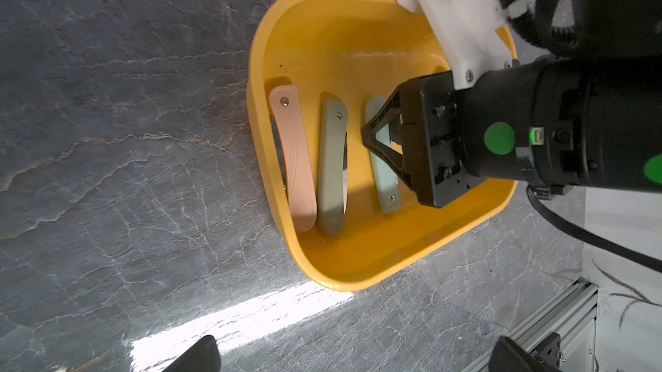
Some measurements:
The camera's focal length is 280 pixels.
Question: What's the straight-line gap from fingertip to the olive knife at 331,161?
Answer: 0.146 m

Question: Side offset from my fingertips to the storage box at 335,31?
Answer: 0.010 m left

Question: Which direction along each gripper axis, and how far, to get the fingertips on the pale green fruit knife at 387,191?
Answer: 0.034 m right, 0.026 m down, 0.167 m forward

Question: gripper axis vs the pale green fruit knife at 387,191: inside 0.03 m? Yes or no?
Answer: no

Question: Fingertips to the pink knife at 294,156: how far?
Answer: 0.136 m

